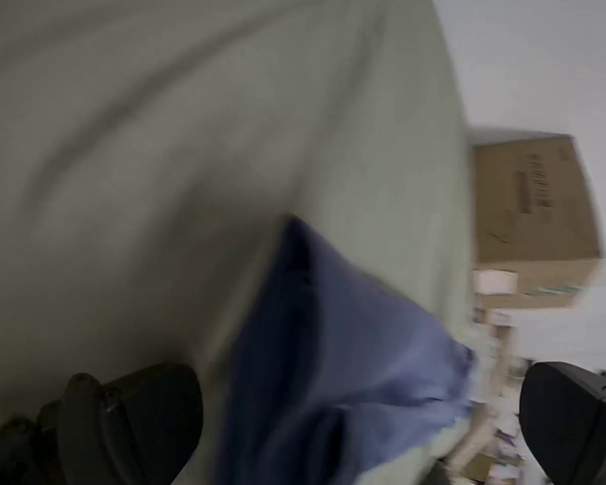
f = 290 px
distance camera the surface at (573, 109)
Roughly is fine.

approx. 73 cm

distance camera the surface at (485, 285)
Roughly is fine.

approx. 98 cm

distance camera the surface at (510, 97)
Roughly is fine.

approx. 84 cm

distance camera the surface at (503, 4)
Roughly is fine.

approx. 55 cm

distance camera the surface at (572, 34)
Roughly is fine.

approx. 50 cm

